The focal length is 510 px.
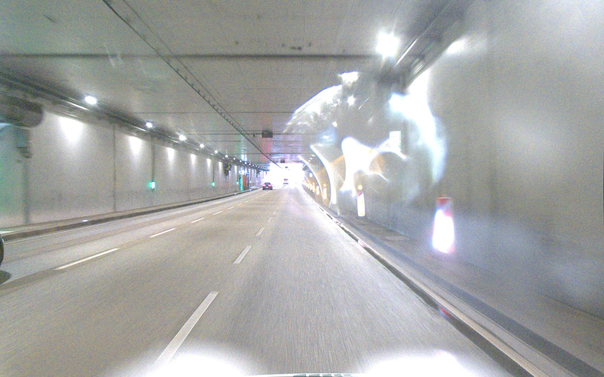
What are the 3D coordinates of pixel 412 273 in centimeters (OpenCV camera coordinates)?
(197, 157, 946)

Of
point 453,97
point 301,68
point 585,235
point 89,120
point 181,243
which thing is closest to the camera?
point 585,235

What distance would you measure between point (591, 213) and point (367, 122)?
57.4 feet

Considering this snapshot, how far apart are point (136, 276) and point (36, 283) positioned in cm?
152

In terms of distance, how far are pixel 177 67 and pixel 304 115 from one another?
12.0 metres

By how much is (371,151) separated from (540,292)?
15.5 m

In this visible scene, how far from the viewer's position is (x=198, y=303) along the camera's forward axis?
681cm

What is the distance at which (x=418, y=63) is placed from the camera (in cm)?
1357

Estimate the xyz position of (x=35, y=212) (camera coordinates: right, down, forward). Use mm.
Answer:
(-9569, 923, 17911)

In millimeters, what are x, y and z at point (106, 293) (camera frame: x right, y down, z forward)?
(-2914, 1495, 7367)

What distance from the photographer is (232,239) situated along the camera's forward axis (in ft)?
49.6

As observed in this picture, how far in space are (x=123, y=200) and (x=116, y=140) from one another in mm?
3119

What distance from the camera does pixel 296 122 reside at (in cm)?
3093

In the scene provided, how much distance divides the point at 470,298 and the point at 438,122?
226 inches

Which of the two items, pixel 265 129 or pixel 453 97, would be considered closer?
pixel 453 97

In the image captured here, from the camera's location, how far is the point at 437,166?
11930mm

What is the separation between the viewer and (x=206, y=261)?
1057 centimetres

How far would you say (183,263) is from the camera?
10386 mm

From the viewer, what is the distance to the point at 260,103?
76.4ft

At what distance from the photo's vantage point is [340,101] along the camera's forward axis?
23.0m

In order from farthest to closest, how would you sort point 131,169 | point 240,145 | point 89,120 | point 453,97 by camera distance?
point 240,145 > point 131,169 > point 89,120 > point 453,97

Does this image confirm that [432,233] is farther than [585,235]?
Yes

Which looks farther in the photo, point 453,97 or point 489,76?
point 453,97
